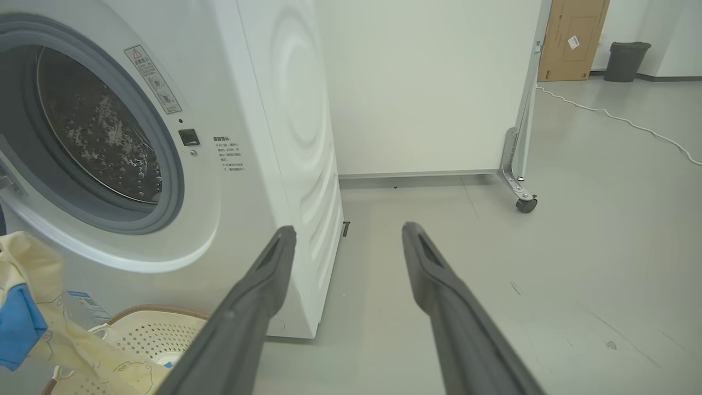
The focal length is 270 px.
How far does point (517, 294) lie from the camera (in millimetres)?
635

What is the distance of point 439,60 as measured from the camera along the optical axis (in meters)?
0.826

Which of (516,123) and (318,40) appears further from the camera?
(516,123)

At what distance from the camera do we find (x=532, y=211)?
88.7 centimetres

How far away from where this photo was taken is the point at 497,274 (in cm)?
69.2

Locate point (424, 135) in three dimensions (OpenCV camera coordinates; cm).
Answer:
(25.6, -22.0, 96.0)

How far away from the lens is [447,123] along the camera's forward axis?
0.930 meters

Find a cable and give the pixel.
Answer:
(641, 128)

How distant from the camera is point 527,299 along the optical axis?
2.041 ft

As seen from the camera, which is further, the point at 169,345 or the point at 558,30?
the point at 558,30

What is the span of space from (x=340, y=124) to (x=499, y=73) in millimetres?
524

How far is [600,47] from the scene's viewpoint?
2.291 metres

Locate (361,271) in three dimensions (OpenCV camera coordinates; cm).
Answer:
(2.9, 19.9, 74.7)

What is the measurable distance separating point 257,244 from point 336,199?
38.9 cm

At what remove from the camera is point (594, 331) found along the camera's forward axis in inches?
21.32

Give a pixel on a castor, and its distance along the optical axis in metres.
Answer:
(526, 204), 0.868 metres

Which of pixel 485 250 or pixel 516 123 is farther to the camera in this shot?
pixel 516 123

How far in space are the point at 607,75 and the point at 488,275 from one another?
107.19 inches

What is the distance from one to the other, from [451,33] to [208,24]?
2.436 ft
